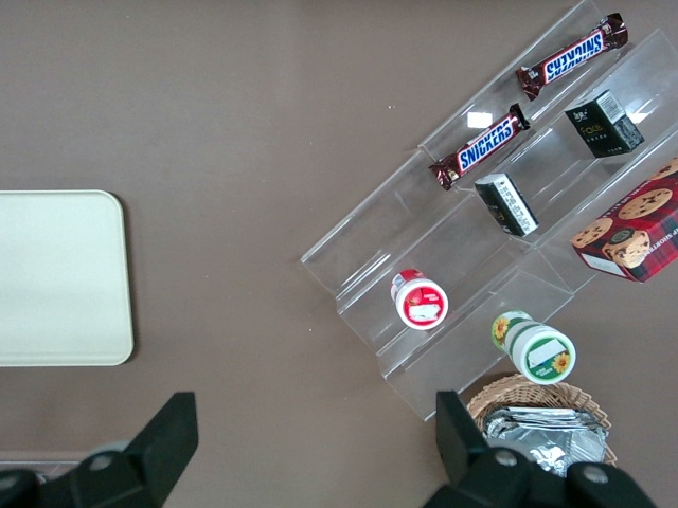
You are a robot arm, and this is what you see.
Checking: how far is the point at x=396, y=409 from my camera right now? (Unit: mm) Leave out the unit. 651
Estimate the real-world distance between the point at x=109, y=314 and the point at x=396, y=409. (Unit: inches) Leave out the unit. 18.0
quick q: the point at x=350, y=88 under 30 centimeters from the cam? No
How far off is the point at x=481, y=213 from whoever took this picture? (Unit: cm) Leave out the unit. 60.0
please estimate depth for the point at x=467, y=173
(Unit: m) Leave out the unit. 0.577
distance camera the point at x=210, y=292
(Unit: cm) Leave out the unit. 62.6
